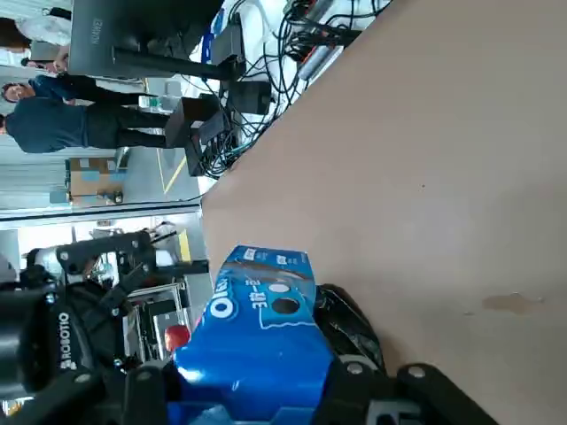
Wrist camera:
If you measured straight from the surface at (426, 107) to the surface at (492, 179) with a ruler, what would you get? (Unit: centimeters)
14.5

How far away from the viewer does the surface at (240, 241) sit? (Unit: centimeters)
105.7

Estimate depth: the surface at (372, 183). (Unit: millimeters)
608

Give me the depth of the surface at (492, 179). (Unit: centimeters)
44.0

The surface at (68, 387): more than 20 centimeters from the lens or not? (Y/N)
N.

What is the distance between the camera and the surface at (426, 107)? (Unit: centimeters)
51.0

